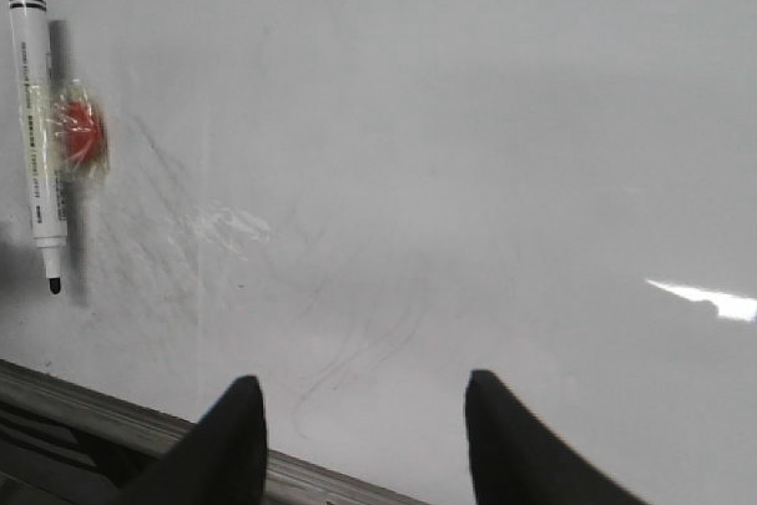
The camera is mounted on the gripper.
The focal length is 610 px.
distance from fingertips to the marker seen at (26, 4) ... 0.271 m.
